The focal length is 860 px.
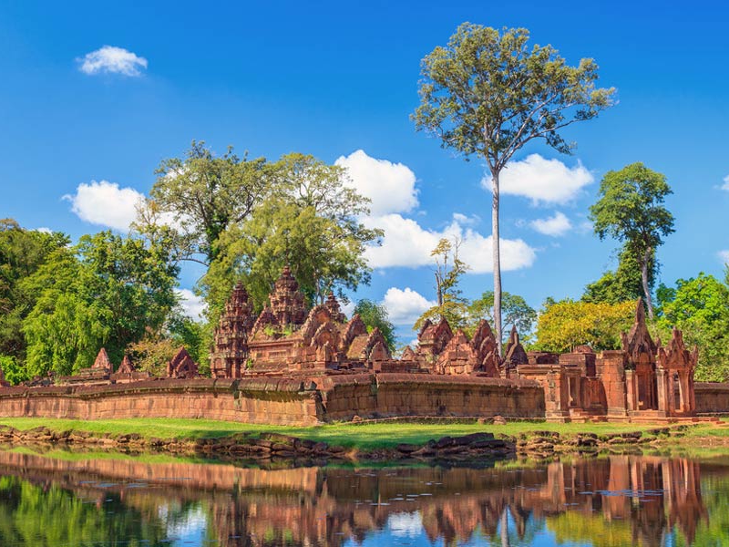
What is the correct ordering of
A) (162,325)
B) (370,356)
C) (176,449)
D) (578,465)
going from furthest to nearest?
(162,325), (370,356), (176,449), (578,465)

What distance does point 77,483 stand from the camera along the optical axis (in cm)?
1425

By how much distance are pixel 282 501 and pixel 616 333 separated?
4581cm

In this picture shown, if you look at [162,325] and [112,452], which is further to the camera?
[162,325]

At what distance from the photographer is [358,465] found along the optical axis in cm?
1598

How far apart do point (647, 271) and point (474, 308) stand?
42.5 feet

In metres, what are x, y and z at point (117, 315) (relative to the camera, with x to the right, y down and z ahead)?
(-14.50, 2.48, 50.27)

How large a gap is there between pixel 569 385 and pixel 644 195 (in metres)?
37.3

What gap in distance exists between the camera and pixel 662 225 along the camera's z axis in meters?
61.4

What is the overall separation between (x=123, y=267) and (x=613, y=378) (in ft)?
109

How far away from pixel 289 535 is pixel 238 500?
9.36ft

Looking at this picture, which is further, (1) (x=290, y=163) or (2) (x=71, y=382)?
(1) (x=290, y=163)

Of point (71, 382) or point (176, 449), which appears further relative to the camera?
point (71, 382)

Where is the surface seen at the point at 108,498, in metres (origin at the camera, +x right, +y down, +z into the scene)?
(-3.65, 3.21, 12.25)

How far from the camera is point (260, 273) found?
182 feet

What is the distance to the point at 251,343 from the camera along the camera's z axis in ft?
150

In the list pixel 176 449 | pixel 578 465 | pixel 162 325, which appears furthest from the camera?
pixel 162 325

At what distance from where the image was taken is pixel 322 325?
3959cm

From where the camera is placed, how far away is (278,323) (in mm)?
48471

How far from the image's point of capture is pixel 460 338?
1467 inches

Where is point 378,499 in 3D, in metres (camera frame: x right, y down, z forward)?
(0.19, 3.01, 11.51)

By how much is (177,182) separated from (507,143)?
84.7 feet

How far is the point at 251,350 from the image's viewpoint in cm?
4566
